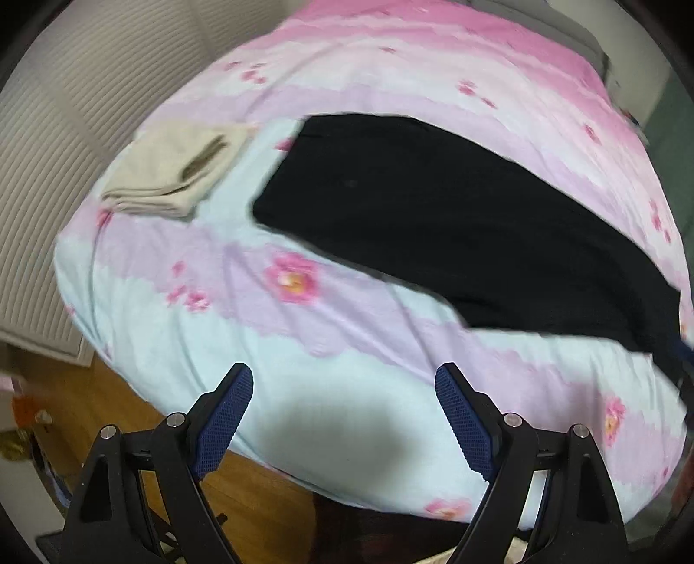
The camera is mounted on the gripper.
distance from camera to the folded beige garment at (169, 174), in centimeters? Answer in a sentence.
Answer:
The folded beige garment at (169, 174) lies at roughly 34.7 cm from the camera.
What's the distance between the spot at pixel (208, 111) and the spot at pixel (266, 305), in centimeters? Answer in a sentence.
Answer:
Taking depth into account, the spot at pixel (208, 111) and the spot at pixel (266, 305) are 54.4 cm apart.
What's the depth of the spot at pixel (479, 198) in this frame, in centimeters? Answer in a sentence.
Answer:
The distance between the lens and the spot at pixel (479, 198) is 30.8 cm.
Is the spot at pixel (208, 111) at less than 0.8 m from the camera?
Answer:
Yes.
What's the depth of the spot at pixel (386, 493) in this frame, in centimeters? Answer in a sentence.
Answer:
Along the camera's viewing axis, the spot at pixel (386, 493) is 21.5 cm out.
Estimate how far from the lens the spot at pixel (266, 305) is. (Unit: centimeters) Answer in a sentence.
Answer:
From the lens, the spot at pixel (266, 305) is about 30.9 cm away.
